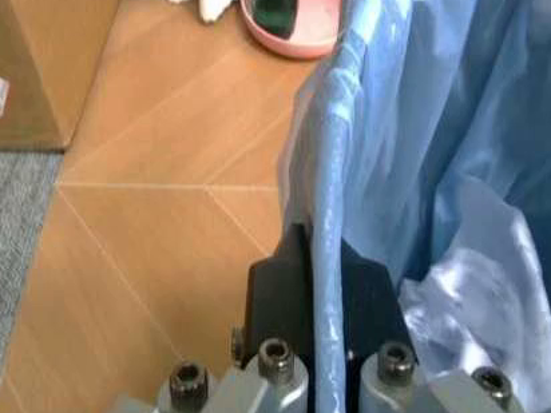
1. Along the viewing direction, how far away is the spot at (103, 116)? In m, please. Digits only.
0.632
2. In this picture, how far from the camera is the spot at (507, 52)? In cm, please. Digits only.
19.4
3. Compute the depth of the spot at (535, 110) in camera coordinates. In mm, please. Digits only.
203
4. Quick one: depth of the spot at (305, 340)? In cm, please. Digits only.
9.8
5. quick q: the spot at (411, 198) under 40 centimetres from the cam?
Yes
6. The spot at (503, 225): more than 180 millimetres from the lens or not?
Yes
